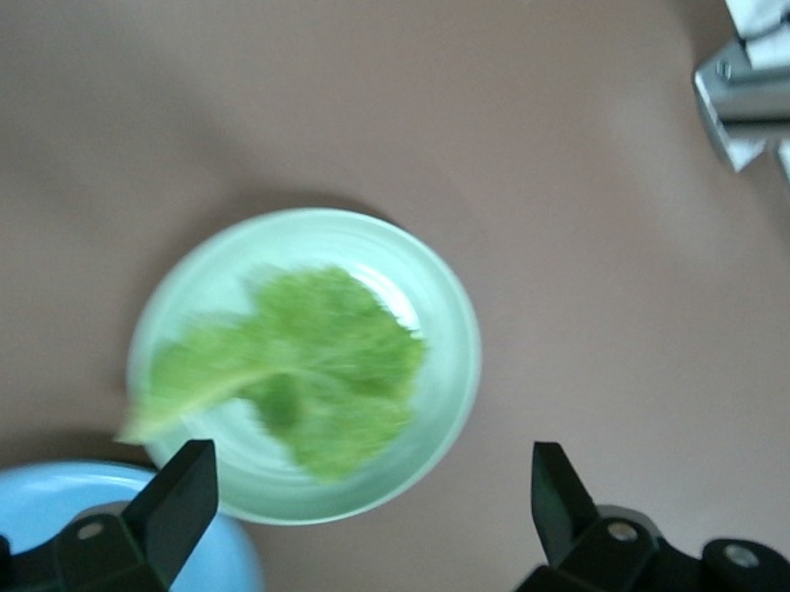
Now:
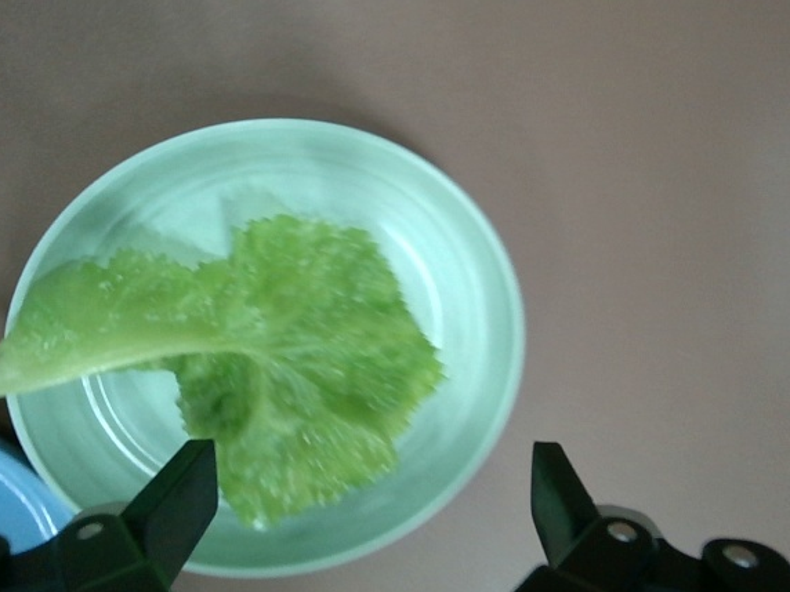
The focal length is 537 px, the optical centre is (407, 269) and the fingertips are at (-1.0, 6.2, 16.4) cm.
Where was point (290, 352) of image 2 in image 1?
[313, 362]
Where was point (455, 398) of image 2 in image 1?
[441, 360]
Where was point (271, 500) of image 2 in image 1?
[333, 463]
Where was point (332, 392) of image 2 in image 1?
[350, 381]
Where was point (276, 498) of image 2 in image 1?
[336, 461]
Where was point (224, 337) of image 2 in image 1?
[267, 365]
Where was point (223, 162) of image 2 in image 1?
[231, 255]
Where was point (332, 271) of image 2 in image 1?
[326, 300]
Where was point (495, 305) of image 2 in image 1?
[443, 290]
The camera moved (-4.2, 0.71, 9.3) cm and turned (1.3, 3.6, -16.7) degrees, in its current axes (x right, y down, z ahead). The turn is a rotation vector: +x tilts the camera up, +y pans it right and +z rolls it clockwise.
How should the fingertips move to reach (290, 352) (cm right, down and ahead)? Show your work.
Match in image 1: (313, 362)
Lens distortion: small
Without the rotation = (313, 362) rotated by (-1.3, -3.6, 16.7) degrees = (253, 339)
Parallax in x = 253 − 290 = -37 px
Pixels from centre = 253 − 407 = -154 px
Depth = (focal length × move right − pixels from centre × move ahead) / parallax = (537 × (-4.2) − (-154) × 9.3) / (-37) = (-2255.4 − (-1432.2)) / (-37) = -823.2 / (-37) = 22.2 cm
Right of the camera = (x − centre x) × depth / focal length = (290 − 407) × 22.2 / 537 = -4.8 cm
Down from the camera = (y − centre y) × depth / focal length = (352 − 269) × 22.2 / 537 = 3.4 cm
Offset = (right, down, depth) − fingertips = (-4.8, 3.4, 22.2) − (-1.0, 6.2, 16.4) = (-3.8, -2.8, 5.8) cm
Between the fingers? no
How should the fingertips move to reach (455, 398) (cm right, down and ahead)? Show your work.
Match in image 1: (441, 360)
Lens distortion: small
Without the rotation = (441, 360) rotated by (-1.3, -3.6, 16.7) degrees = (378, 373)
Parallax in x = 378 − 455 = -77 px
Pixels from centre = 378 − 407 = -29 px
Depth = (focal length × move right − pixels from centre × move ahead) / parallax = (537 × (-4.2) − (-29) × 9.3) / (-77) = (-2255.4 − (-269.7)) / (-77) = -1985.7 / (-77) = 25.8 cm
Right of the camera = (x − centre x) × depth / focal length = (455 − 407) × 25.8 / 537 = 2.3 cm
Down from the camera = (y − centre y) × depth / focal length = (398 − 269) × 25.8 / 537 = 6.2 cm
Offset = (right, down, depth) − fingertips = (2.3, 6.2, 25.8) − (-1.0, 6.2, 16.4) = (3.3, 0.0, 9.4) cm
Between the fingers? no
